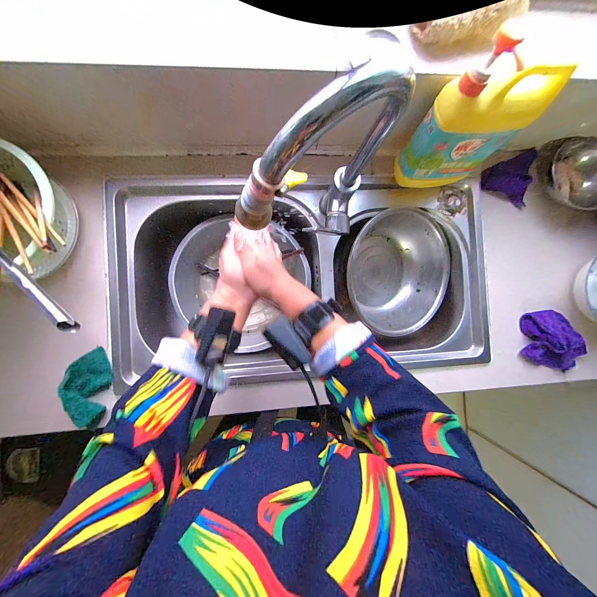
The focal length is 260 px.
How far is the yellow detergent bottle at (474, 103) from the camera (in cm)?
41.1
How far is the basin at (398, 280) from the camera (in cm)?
59.2
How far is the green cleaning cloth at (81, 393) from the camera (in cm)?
44.0
